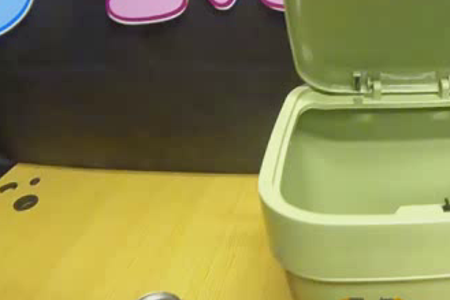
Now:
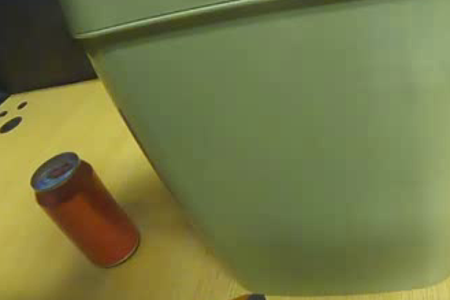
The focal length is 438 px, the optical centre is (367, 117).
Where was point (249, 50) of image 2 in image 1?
out of view
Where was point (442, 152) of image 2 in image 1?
out of view
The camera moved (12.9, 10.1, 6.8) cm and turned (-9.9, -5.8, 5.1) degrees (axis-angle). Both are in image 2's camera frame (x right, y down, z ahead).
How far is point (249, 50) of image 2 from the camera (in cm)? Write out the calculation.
In image 1: out of view, so can't triangulate
Depth ≈ 17.3 cm
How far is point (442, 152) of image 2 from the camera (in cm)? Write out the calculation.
In image 1: out of view, so can't triangulate
Depth ≈ 21.8 cm
